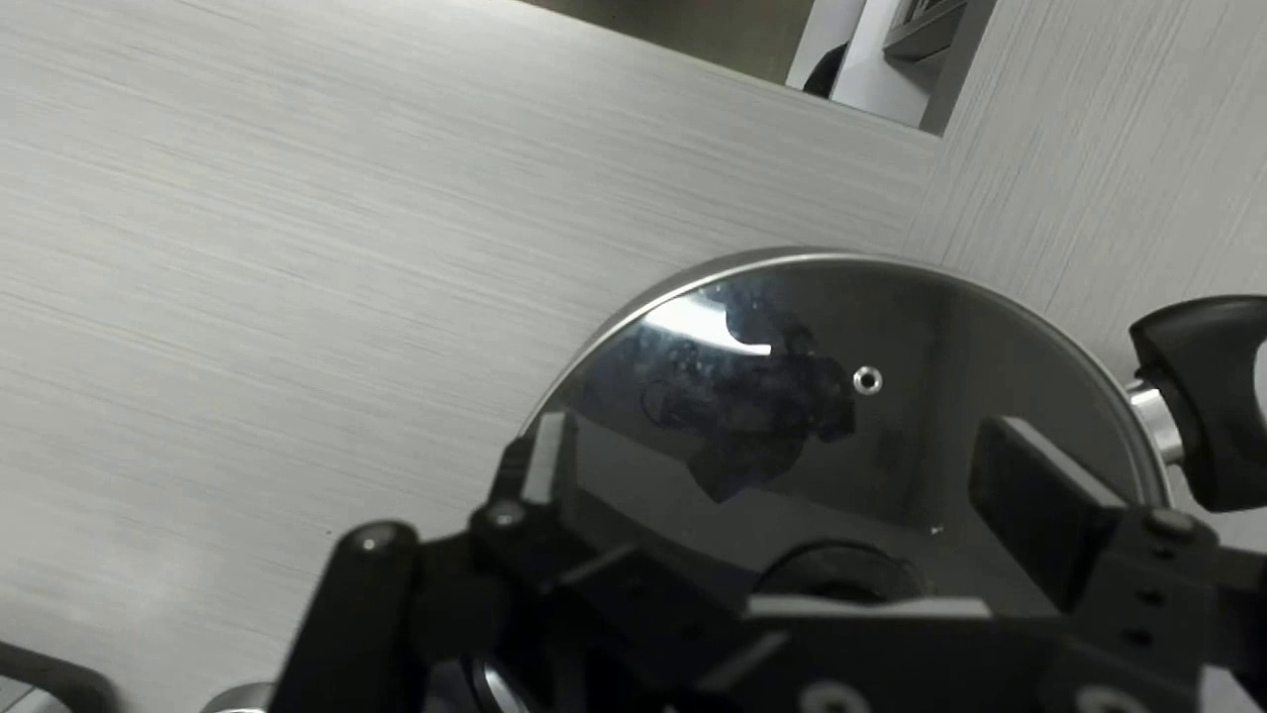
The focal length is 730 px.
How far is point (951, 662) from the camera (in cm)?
8.9
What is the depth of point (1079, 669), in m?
0.077
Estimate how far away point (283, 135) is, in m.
0.345
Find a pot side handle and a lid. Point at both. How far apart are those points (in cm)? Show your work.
Pot side handle: at (1203, 396), depth ≈ 24.6 cm
Lid: at (792, 396), depth ≈ 24.2 cm
Difference in the image plane ≈ 13.9 cm
Depth difference = 24.6 − 24.2 = 0.4 cm
Total distance = √(difference in the image plane² + depth difference²) = √(13.9² + 0.4²) = 13.9 cm
